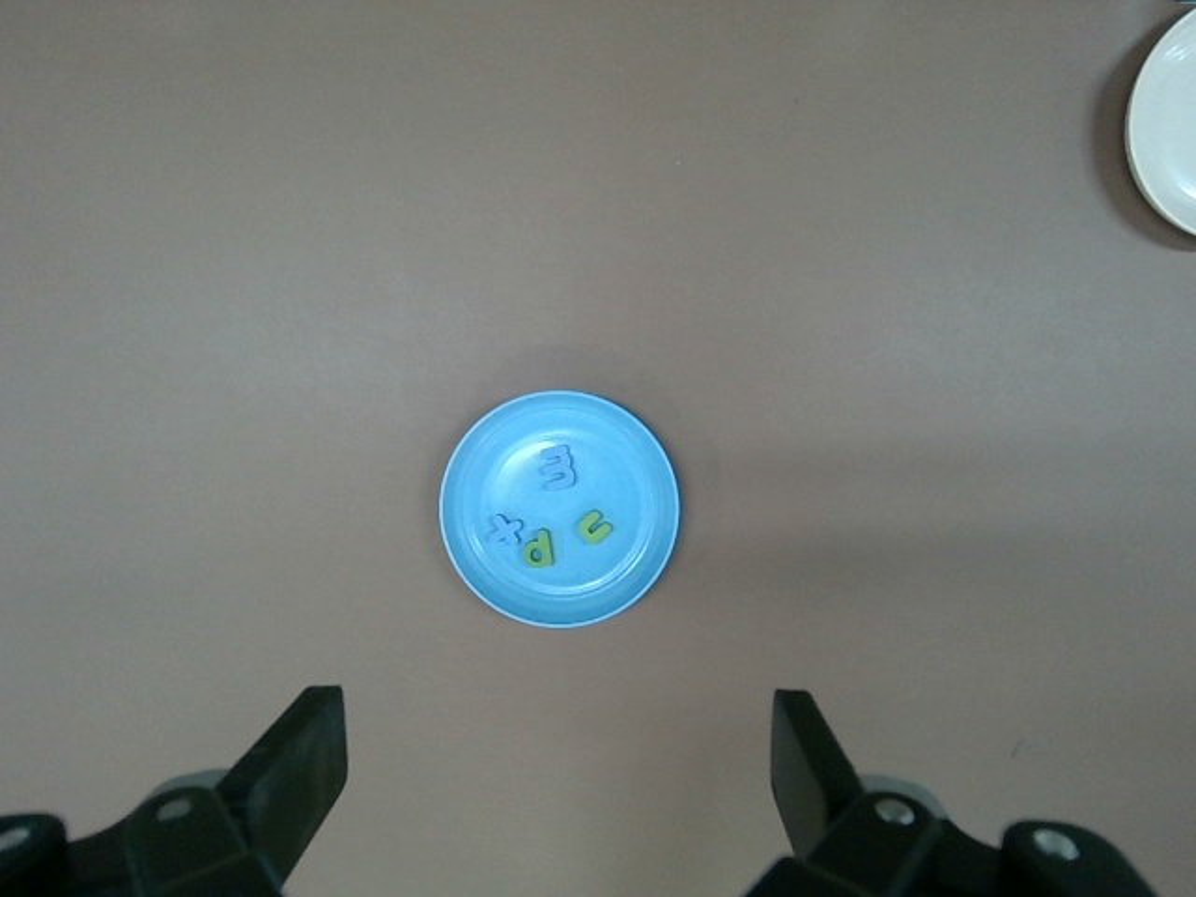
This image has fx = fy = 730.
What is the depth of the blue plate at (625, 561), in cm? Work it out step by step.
Physical span ≈ 20.2 cm
Opposite edges: (440, 509), (681, 509)
Span in the image = 681 − 440 = 241 px
Depth = focal length × physical span ÷ span in the image = 730 × 20.2 ÷ 241 = 61.2 cm
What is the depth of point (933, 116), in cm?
60.7
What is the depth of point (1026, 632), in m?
0.64
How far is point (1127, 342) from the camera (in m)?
0.62
